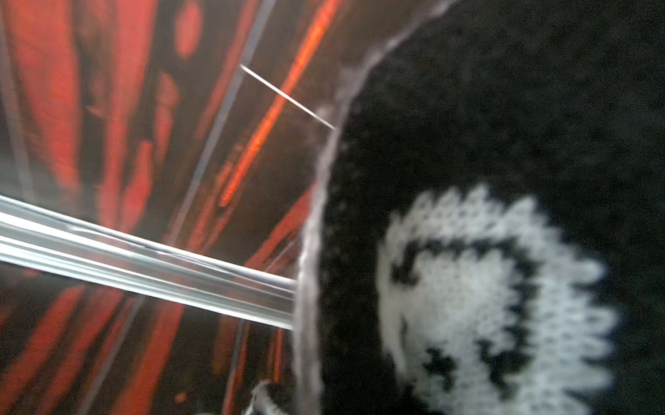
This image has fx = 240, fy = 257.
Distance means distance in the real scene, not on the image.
Distance between the point at <212, 186> and the point at <178, 329> please
Tell me briefly.
Answer: 155 mm or so.
Could you work out the distance between the point at <83, 207> and the point at <338, 19>? Answer in a sentence.
Answer: I'd say 260 mm.
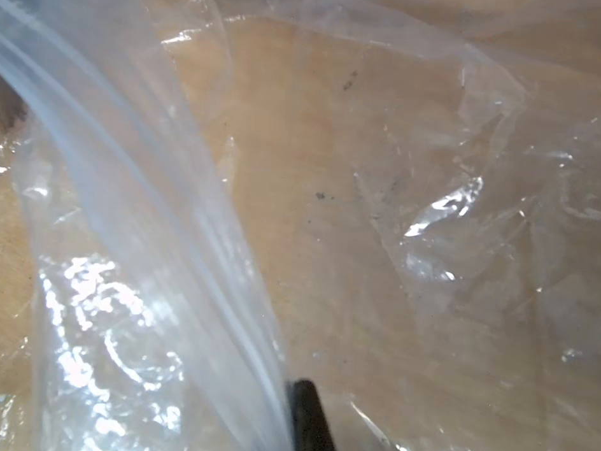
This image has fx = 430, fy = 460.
Distance between the point at <489, 232> and the point at <258, 418> please
Tell me briefly.
Answer: 174 mm or so.
Could you work out the distance between the point at <475, 296> and the point at <258, 439>? Answer in a sentence.
Answer: I'd say 165 mm.
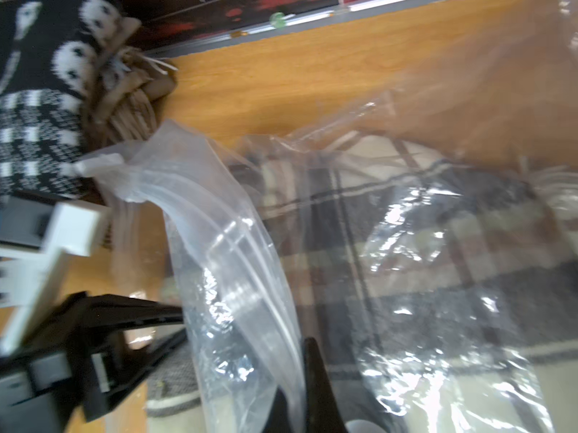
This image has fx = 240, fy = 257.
Distance between the point at <128, 29> and the point at <310, 372> please
Tell me briefly.
Answer: 510 mm or so.
Could you work out the distance between the point at <105, 58> and the point at <20, 310>? Answer in a sentence.
Answer: I'd say 350 mm.
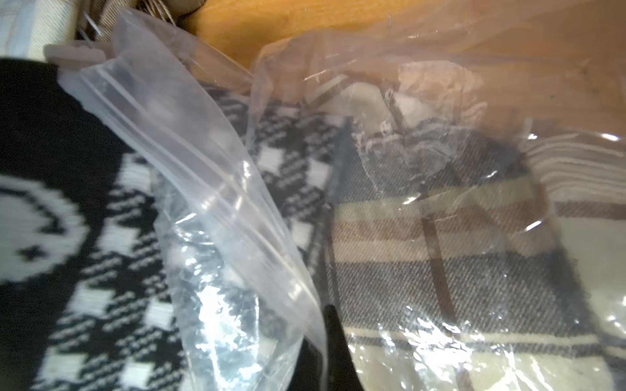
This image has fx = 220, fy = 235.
Distance between the point at <124, 317> and the point at <335, 29> please
Tell me briefly.
Answer: 286 mm or so.
Could you work out the distance between the point at <351, 331> and the point at <109, 23>? Answer in a sentence.
Answer: I'd say 383 mm.
